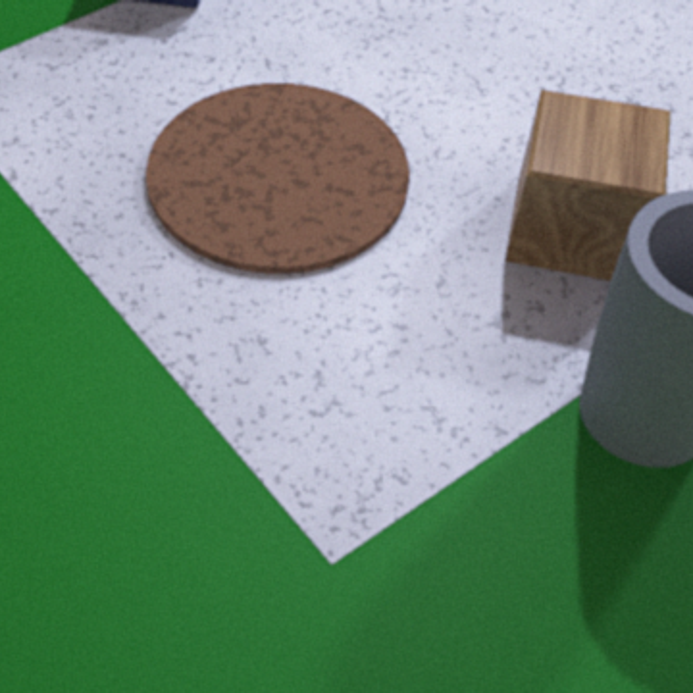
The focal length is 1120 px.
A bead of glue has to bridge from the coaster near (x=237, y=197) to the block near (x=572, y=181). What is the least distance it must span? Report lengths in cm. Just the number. 3.7
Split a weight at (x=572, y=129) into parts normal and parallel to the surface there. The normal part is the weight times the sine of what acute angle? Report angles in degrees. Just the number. 90
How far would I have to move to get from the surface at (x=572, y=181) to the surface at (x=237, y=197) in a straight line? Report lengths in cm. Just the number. 11.6
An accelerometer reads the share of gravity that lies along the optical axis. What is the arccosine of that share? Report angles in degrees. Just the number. 38
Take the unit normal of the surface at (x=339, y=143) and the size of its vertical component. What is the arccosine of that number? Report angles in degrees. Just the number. 0
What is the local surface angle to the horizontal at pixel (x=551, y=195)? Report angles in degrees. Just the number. 90
